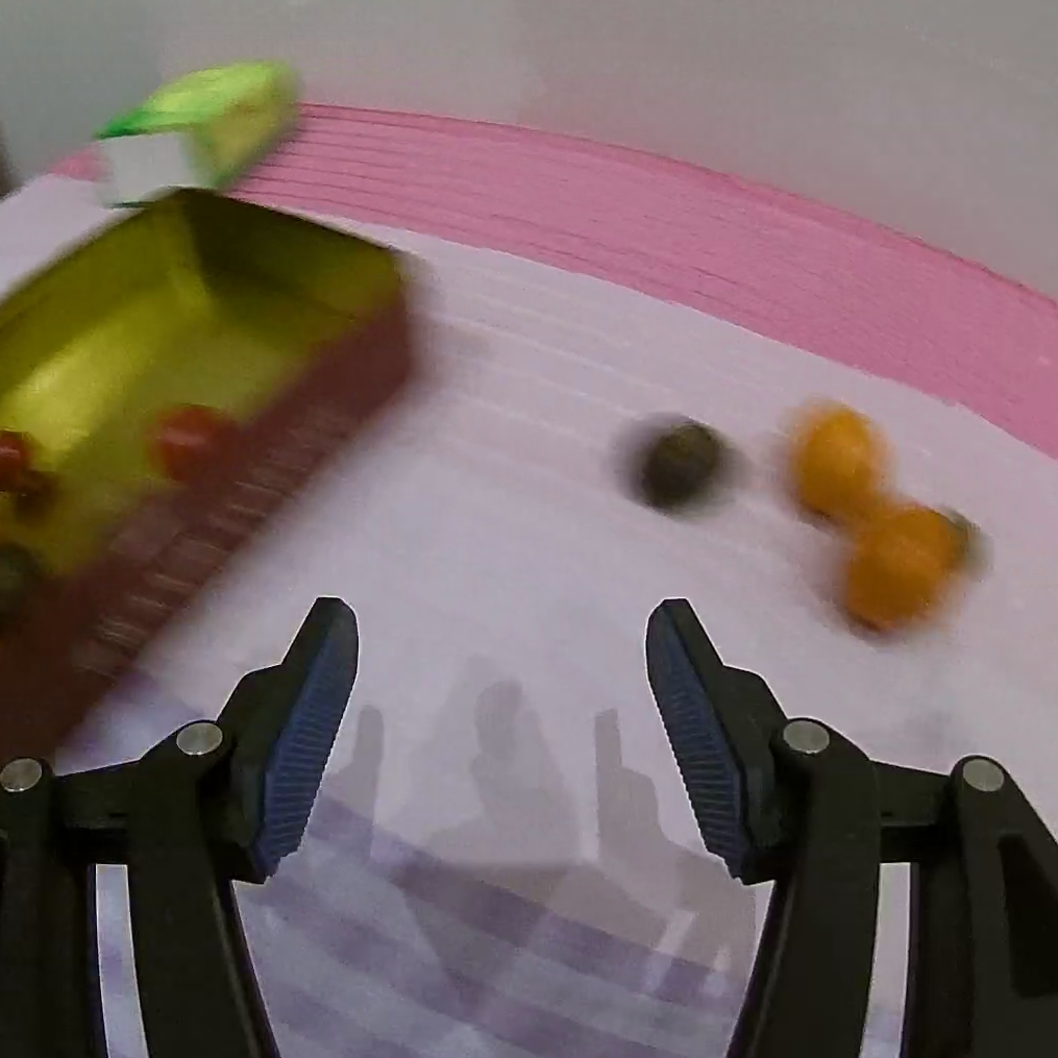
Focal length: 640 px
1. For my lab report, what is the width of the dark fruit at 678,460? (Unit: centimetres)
That'd be about 3.0 centimetres.
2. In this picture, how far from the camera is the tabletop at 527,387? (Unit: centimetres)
Estimated at 25.4 centimetres.
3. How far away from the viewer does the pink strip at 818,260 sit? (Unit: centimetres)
The pink strip at 818,260 sits about 31.8 centimetres away.
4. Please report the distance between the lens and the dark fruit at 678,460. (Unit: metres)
Somewhere near 0.206 metres.
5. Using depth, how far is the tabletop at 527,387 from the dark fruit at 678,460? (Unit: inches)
approx 2.9 inches
